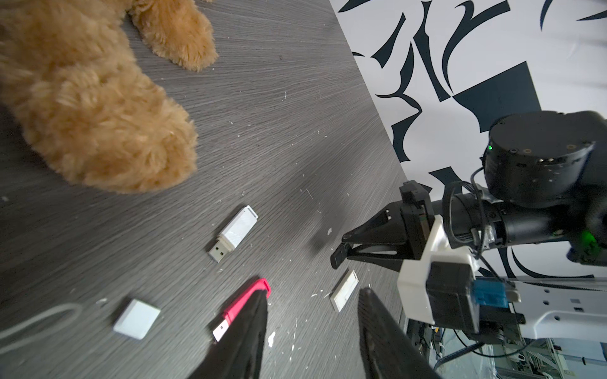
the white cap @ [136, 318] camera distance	13.1 centimeters
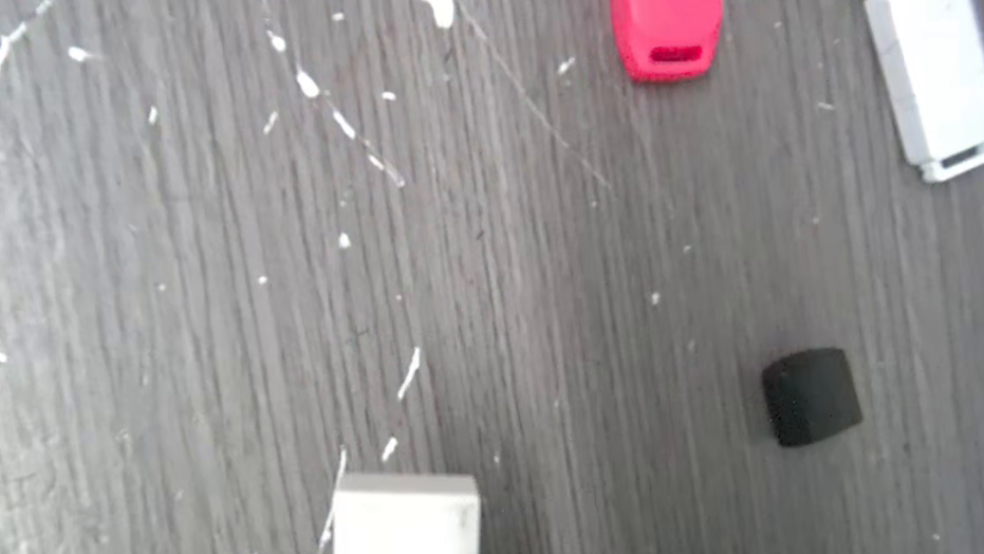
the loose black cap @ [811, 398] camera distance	13.7 centimeters
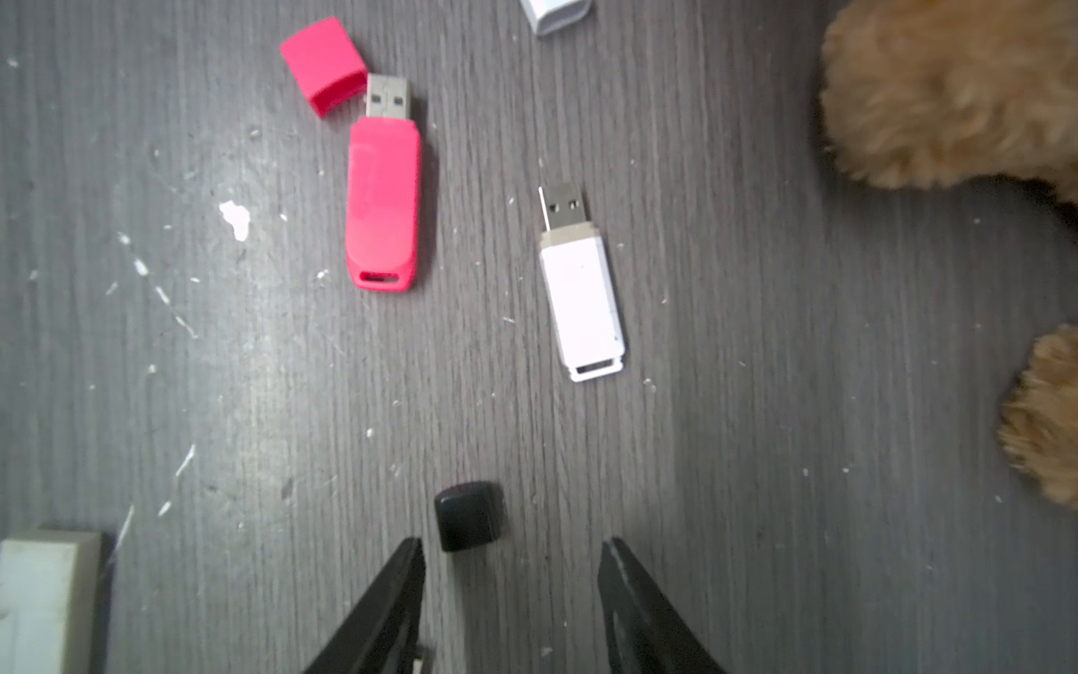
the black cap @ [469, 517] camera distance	10.7 centimeters
